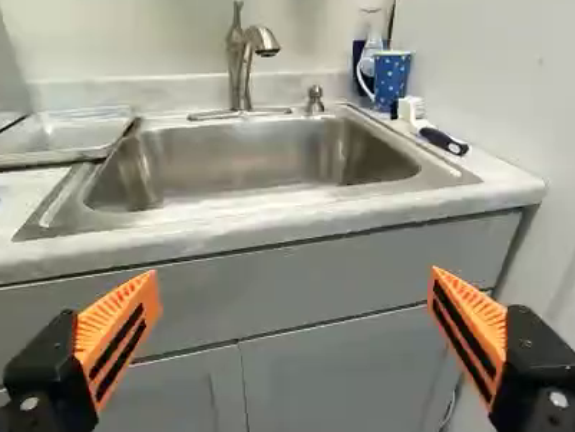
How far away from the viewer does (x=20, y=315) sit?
420 mm

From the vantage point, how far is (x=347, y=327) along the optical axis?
1.844ft

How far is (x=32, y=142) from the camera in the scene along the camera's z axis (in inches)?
27.15

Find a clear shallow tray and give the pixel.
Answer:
(59,138)

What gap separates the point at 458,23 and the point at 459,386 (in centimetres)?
76.1

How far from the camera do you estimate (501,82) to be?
1.882ft

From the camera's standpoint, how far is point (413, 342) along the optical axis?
620mm

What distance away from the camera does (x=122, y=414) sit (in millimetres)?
525

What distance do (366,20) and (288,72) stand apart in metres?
0.26

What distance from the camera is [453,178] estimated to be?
1.716ft

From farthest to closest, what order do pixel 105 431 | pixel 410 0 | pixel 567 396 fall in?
pixel 410 0 > pixel 105 431 > pixel 567 396

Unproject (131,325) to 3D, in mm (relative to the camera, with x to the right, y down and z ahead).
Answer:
(-70, 49, 156)

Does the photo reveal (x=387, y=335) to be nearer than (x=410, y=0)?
Yes

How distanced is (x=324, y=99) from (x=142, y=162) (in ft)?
1.71

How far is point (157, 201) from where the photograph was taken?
826 mm

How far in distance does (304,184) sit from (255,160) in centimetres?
14.5

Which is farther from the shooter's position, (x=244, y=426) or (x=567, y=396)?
(x=244, y=426)

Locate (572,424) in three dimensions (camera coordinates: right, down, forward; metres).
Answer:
(0.083, 0.061, 0.099)

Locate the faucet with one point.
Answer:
(245, 59)
